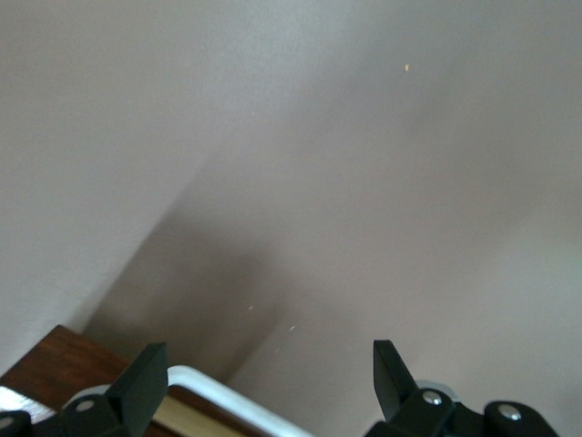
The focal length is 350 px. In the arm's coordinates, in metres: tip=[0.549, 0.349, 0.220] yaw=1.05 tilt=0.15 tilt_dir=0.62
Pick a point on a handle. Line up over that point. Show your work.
Handle: at (228, 396)
Going straight down, the gripper lands at: (252, 239)
Offset right in the picture ≈ -0.025 m
Offset up in the picture ≈ -0.083 m
Picture right, in the arm's axes = (cos(yaw), sin(yaw)) = (cos(1.05), sin(1.05)) = (0.498, 0.867)
Picture up, in the arm's axes = (-sin(yaw), cos(yaw)) = (-0.867, 0.498)
Move = offset right · picture right + offset up · picture up = -0.025 · (0.498, 0.867) + (-0.083) · (-0.867, 0.498) = (0.060, -0.063) m
Target = tip + move = (0.549, 0.349) + (0.060, -0.063) = (0.609, 0.286) m
Length of the move = √(0.060² + (-0.063)²) = 0.087 m
Lined up to begin with (within 0.02 m)? 0.087 ≥ 0.02, so no
